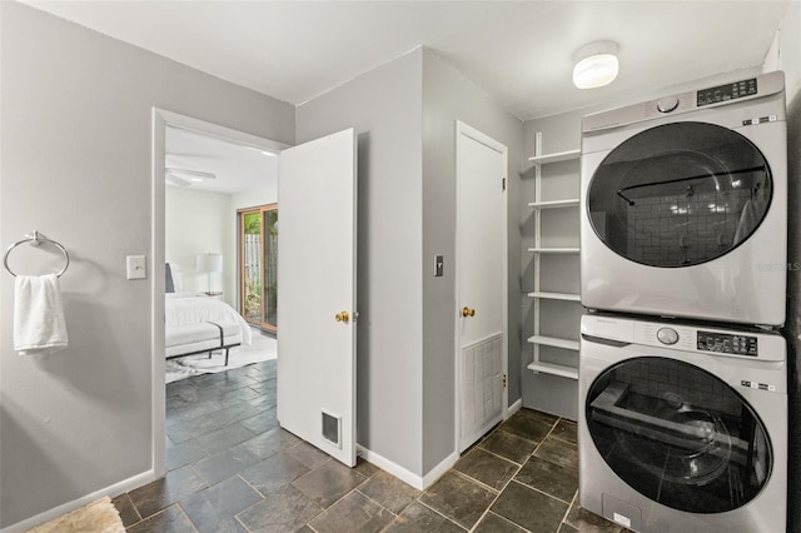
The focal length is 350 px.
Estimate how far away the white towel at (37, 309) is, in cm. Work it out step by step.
Endpoints: (40, 275), (40, 350)
Real span: about 34.2 cm
Apparent span = 350 - 275 = 75 px
Depth = focal length * real span / apparent span = 350 * 34.2 / 75 = 159.6 cm
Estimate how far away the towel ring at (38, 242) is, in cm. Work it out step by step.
Endpoints: (2, 257), (70, 257)
Real span: about 32.5 cm
Apparent span = 70 - 2 = 68 px
Depth = focal length * real span / apparent span = 350 * 32.5 / 68 = 167.3 cm
